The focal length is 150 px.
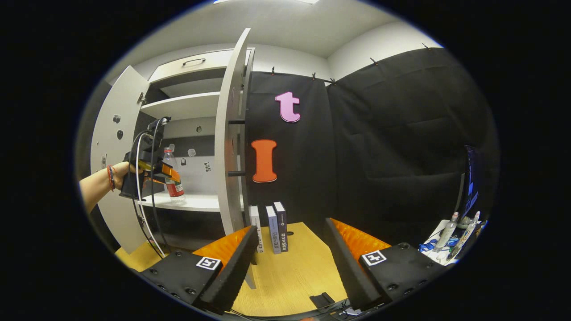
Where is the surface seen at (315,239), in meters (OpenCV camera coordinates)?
(0.180, 0.531, 0.761)

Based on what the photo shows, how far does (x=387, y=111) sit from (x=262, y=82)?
1.005 metres

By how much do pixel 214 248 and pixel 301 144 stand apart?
1.046 m

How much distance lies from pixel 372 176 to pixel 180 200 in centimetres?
106.9

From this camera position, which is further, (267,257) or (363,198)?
(363,198)

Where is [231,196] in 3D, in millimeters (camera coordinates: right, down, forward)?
(-105, 72, 254)

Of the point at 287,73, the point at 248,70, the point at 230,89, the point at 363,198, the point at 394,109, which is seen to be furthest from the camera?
the point at 287,73

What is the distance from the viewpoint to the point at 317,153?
1112 millimetres

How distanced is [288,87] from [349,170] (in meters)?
0.937

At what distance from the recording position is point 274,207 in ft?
2.328

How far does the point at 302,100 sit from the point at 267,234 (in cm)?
120.5

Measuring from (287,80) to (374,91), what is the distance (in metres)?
0.746

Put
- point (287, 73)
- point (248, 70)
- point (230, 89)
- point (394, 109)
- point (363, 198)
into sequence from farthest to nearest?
point (287, 73) > point (363, 198) > point (394, 109) > point (248, 70) > point (230, 89)

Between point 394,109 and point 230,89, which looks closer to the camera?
point 230,89

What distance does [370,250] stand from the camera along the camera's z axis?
0.073 meters

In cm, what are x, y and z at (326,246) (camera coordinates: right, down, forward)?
(22.9, 53.1, 65.7)

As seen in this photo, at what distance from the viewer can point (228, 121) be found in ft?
0.768

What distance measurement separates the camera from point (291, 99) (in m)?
1.079

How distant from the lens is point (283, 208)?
25.39 inches

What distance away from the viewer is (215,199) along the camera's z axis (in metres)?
0.543

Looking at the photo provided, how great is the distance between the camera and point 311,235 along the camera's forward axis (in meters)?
0.810

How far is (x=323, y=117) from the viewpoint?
1134 mm

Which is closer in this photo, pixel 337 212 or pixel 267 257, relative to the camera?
pixel 267 257
